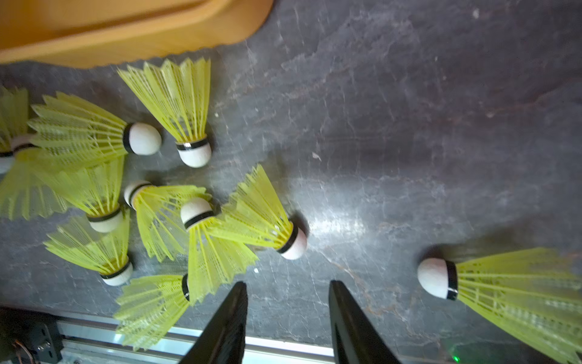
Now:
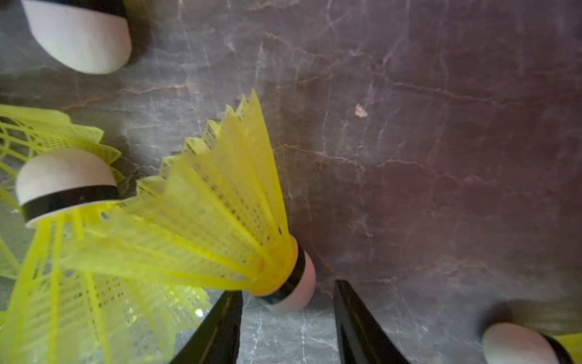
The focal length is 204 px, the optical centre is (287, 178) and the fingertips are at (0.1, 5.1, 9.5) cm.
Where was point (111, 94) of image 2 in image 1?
[204, 170]
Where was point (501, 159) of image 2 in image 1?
[398, 164]
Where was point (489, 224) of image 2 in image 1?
[403, 201]
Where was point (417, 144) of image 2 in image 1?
[348, 165]
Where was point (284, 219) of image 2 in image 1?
[284, 214]
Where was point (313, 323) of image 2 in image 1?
[316, 270]
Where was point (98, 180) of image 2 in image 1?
[206, 209]
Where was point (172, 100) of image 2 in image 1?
[229, 168]
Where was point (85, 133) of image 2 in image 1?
[199, 190]
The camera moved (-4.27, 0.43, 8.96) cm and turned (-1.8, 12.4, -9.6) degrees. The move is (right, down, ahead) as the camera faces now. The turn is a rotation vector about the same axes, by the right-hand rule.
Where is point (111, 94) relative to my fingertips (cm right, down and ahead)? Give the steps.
Same point in image 1: (204, 170)
Lens distortion: small
Without the rotation = (204, 170) rotated by (1.8, -12.4, 9.6) degrees = (150, 143)
Shift in y = 143 - 94 = 49 px
Pixels from centre = 143 - 178 = -35 px
Depth = (focal length * move down - pixels from centre * move ahead) / shift = (204 * 0.43 - (-35) * 8.96) / 49 = (87.72 - (-313.6)) / 49 = 401.32 / 49 = 8.2 cm
Right of the camera ~ -7.1 cm
Down from the camera ~ -3.1 cm
From the fingertips = (right, down, depth) - fingertips = (-7.1, -3.1, 8.2) - (0.1, 5.1, 9.5) = (-7.2, -8.2, -1.3) cm
Between the fingers? no
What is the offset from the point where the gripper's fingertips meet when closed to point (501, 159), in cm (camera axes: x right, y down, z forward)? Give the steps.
Same point in image 1: (398, 164)
Lens distortion: small
Without the rotation = (398, 164) rotated by (1.8, -12.4, 9.6) degrees = (348, 173)
Shift in x = 348 - 501 = -153 px
Pixels from centre = 348 - 287 = 61 px
Depth = (focal length * move right - pixels from centre * move ahead) / shift = (204 * (-4.27) - 61 * 8.96) / (-153) = (-871.08 - 546.56) / (-153) = -1417.64 / (-153) = 9.3 cm
Right of the camera = (x - centre x) * depth / focal length = (501 - 287) * 9.3 / 204 = 9.8 cm
Down from the camera = (y - centre y) * depth / focal length = (159 - 178) * 9.3 / 204 = -0.9 cm
From the fingertips = (right, down, depth) - fingertips = (9.8, -0.9, 9.3) - (0.1, 5.1, 9.5) = (9.7, -6.0, -0.2) cm
Between the fingers? no
